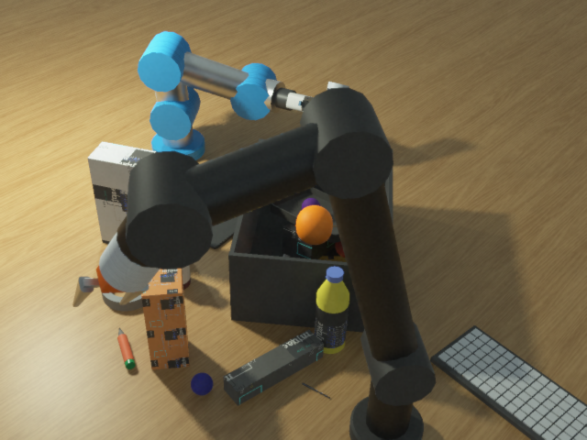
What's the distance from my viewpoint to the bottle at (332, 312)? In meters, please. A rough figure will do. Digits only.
1.4
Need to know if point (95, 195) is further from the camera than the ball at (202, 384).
yes
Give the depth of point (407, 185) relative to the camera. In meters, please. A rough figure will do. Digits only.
1.9
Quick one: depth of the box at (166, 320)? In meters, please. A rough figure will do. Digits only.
1.3
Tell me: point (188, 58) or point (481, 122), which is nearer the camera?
point (188, 58)
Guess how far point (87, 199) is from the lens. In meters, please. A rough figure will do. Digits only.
1.8
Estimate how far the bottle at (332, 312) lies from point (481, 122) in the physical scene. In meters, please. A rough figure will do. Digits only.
1.0
